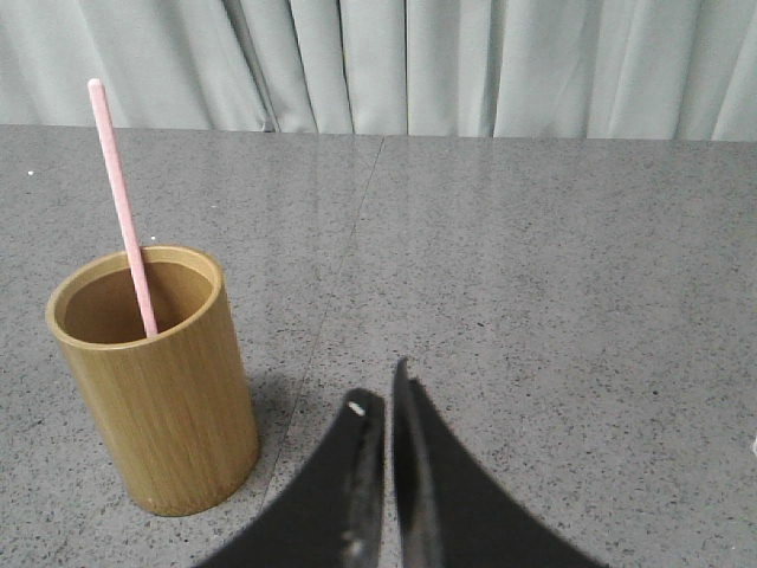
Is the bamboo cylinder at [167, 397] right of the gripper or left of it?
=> left
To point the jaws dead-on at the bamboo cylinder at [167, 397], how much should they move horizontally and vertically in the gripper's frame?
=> 10.2 cm to the left, 8.2 cm down
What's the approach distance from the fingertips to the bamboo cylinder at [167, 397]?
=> 13.9 cm
